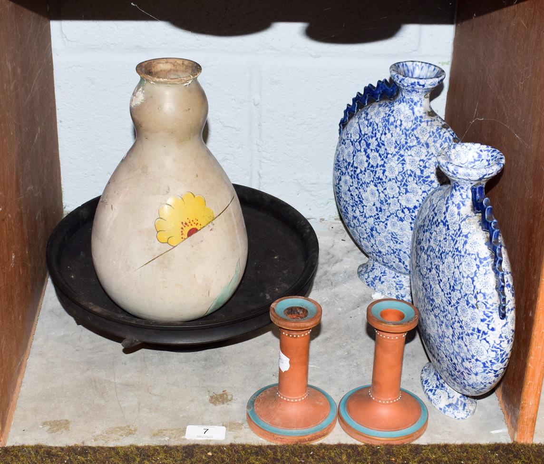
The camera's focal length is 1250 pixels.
- the terracotta candlestick seen at [293, 387] width (real): 0.08 metres.
- the large cream vase seen at [168, 206] width estimate: 0.15 metres.
- the black basalt dish seen at [234, 319] len: 0.31 metres.
- approx. length of the large cream vase seen at [168, 206]: 0.28 metres.
- the large cream vase seen at [168, 206] z distance from camera: 1.33 metres.
- the terracotta candlestick seen at [293, 387] length: 0.16 metres.
